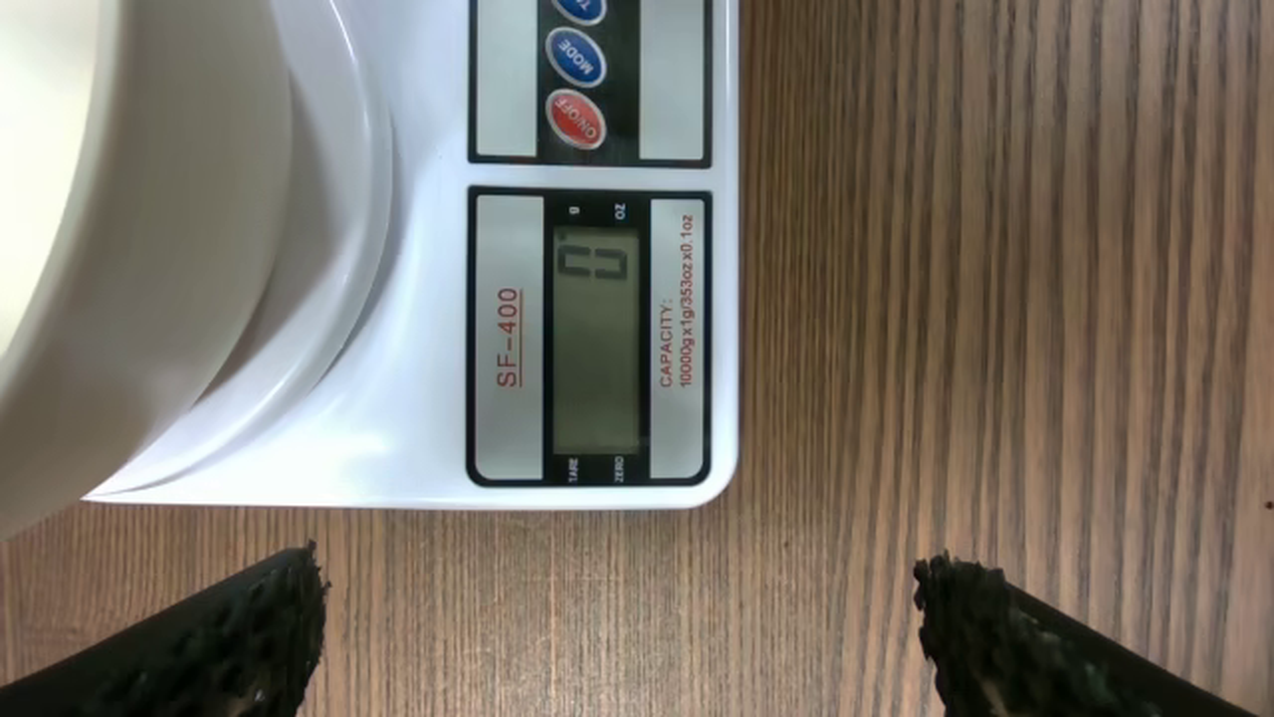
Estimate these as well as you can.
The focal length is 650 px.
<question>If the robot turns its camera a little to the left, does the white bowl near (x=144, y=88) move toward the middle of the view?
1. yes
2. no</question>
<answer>1.</answer>
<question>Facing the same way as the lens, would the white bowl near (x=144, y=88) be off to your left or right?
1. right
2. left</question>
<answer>2.</answer>
